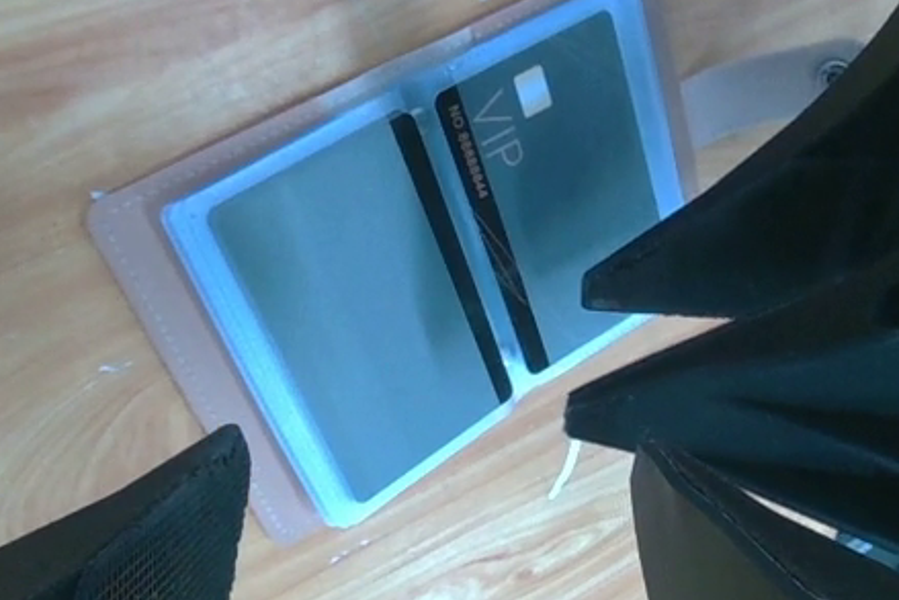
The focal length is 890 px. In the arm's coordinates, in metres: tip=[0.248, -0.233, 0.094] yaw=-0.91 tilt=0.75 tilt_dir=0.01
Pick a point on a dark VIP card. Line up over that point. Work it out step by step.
Dark VIP card: at (541, 125)
Where the gripper would land: (289, 329)
Error right in the image: about 0.070 m
Error up in the image: about 0.047 m
Image right, in the arm's axes = (cos(yaw), sin(yaw)) = (cos(-0.91), sin(-0.91)) = (0.614, -0.790)
Image up, in the arm's axes = (-sin(yaw), cos(yaw)) = (0.790, 0.614)
Move = error right * image right + error up * image up = 0.070 * (0.614, -0.790) + 0.047 * (0.790, 0.614) = (0.080, -0.026) m
Target = tip + move = (0.248, -0.233) + (0.080, -0.026) = (0.328, -0.259) m
Length of the move = sqrt(0.080^2 + (-0.026)^2) = 0.084 m
Lined up to begin with (within 0.02 m)? 0.084 >= 0.02, so no
